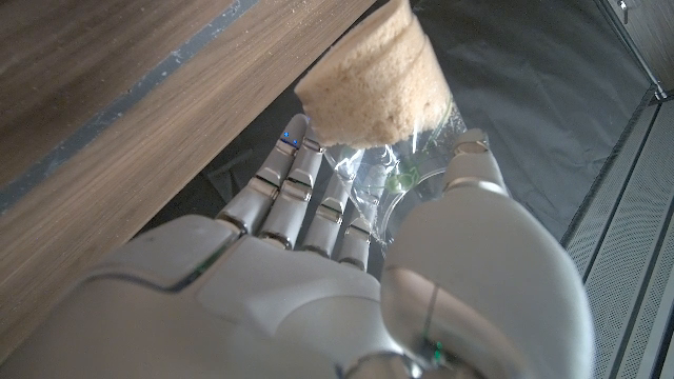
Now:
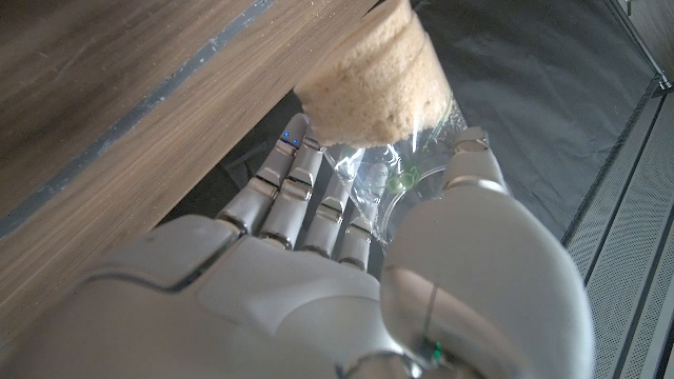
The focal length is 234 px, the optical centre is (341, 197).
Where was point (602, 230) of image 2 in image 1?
[597, 238]
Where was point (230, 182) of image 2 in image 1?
[212, 191]
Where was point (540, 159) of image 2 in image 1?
[534, 169]
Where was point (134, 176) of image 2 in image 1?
[96, 193]
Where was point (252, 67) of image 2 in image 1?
[228, 77]
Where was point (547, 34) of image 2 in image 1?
[542, 42]
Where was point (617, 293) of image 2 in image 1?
[611, 302]
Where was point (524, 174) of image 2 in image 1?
[518, 184]
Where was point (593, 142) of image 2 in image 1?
[588, 152]
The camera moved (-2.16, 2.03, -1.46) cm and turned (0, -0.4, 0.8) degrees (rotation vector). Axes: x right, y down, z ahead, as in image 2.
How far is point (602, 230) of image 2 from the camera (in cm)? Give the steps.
In image 1: (597, 238)
Lens distortion: small
Corrected for the turn = (597, 238) rotated by (0, 0.4, -0.8) degrees = (601, 235)
Parallax in y = 235 - 230 = 5 px, too small to triangulate
Depth by eye ≈ 123.8 cm
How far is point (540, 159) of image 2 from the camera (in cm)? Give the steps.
In image 1: (534, 169)
Lens distortion: small
Corrected for the turn = (534, 169) rotated by (0, 0.4, -0.8) degrees = (536, 166)
Parallax in y = 166 - 159 = 7 px, too small to triangulate
Depth by eye ≈ 69.9 cm
